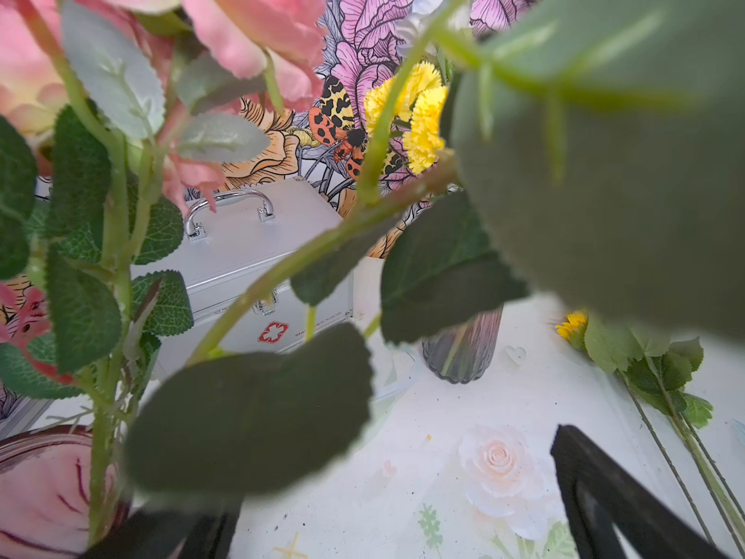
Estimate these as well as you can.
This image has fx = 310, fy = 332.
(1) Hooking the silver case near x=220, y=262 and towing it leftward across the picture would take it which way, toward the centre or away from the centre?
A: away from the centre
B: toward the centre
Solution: A
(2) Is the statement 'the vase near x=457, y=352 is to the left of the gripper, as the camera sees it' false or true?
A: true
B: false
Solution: B
